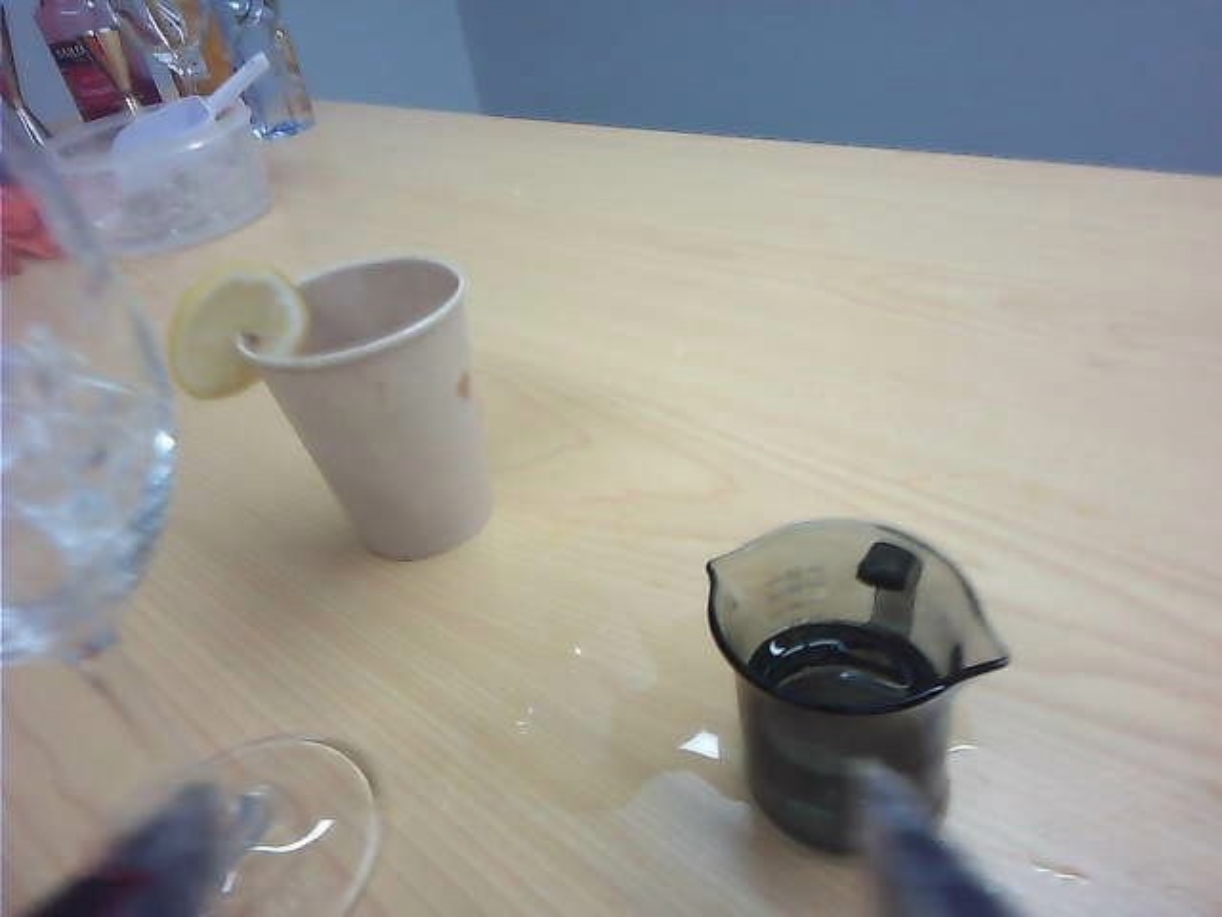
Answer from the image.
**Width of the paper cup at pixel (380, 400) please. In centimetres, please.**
6.3 cm

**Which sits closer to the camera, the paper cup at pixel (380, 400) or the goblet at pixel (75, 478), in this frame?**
The goblet

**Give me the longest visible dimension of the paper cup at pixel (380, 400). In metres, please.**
0.108 m

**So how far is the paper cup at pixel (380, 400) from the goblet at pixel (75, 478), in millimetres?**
133 mm

